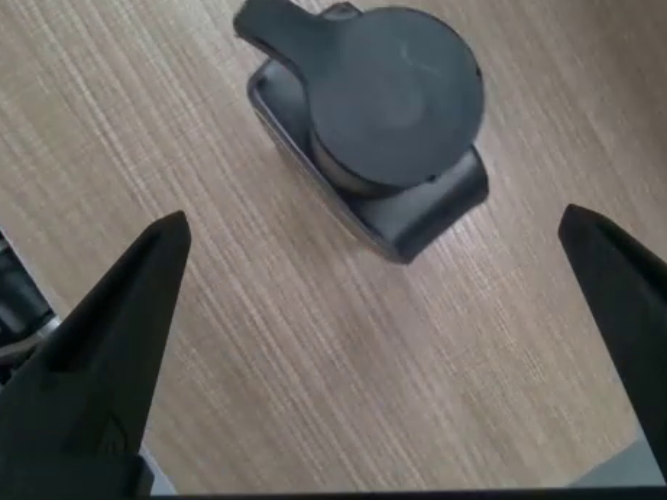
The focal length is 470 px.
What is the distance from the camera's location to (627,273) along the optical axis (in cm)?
9.5

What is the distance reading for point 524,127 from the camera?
22.6 cm

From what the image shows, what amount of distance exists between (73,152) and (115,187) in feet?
0.079

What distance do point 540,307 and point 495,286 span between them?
0.025 meters

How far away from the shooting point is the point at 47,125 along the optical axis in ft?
0.696

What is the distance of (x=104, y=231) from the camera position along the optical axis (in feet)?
0.713

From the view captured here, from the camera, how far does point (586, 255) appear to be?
111 millimetres

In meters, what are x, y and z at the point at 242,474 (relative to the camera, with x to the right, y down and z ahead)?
(-0.045, 0.110, 0.231)

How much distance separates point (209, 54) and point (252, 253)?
9.3cm

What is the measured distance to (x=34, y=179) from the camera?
0.701 feet

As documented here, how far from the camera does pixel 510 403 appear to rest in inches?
9.40

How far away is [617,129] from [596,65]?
1.28 inches

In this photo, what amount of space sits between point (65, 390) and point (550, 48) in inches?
9.48

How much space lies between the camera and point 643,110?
0.229 metres

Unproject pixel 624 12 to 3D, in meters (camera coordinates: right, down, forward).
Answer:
(0.141, -0.116, 0.226)

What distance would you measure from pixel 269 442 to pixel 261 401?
2.2 centimetres

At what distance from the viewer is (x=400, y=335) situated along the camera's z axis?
23.0 cm

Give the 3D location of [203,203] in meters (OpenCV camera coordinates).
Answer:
(-0.060, -0.022, 0.219)
